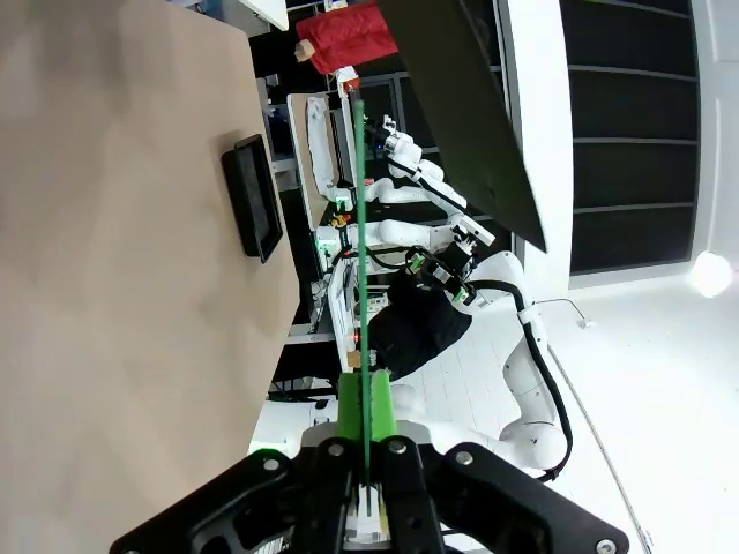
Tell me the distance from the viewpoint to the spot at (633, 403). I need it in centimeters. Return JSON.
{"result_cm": 307.7}

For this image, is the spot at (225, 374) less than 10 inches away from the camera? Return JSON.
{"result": false}

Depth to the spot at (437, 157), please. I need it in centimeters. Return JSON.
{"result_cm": 457.8}

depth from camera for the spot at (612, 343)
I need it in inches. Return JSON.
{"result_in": 152.1}

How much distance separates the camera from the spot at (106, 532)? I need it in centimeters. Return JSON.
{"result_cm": 23.3}

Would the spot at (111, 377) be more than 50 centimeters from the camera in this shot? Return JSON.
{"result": false}

